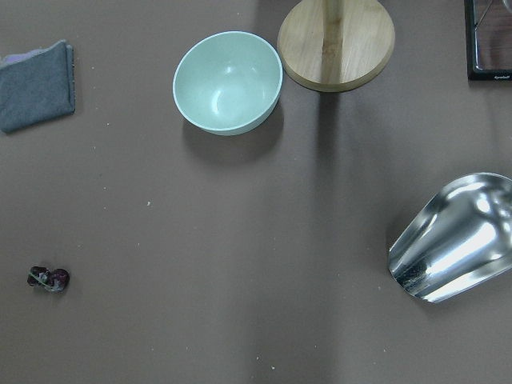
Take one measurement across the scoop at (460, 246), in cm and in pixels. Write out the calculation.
True span ≈ 9.7 cm
Edge pixels: (435, 194), (479, 284)
Span in pixels = √((479 − 435)² + (284 − 194)²) = 100 px
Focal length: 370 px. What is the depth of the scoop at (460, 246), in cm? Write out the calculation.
Distance from the camera = focal length × true span / span in pixels = 370 × 9.7 / 100 = 35.9 cm
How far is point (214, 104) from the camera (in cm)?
48.6
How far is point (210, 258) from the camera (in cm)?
44.5
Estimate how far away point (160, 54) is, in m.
0.540
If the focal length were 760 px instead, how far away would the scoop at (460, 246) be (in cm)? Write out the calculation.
Distance from the camera = focal length × true span / span in pixels = 760 × 9.7 / 100 = 73.7 cm
